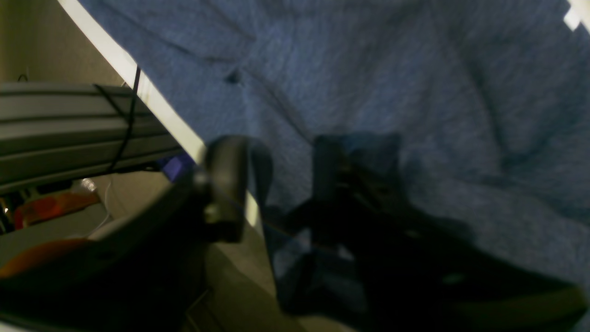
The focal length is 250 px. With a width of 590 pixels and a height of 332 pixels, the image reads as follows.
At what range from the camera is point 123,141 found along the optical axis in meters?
0.194

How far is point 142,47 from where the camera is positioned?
163 millimetres

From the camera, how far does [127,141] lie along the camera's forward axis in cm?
19.7

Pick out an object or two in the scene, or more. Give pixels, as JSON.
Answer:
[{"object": "metal rail", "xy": [69, 120]}, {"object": "t-shirt", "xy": [415, 92]}]

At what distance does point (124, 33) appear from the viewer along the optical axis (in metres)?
0.171
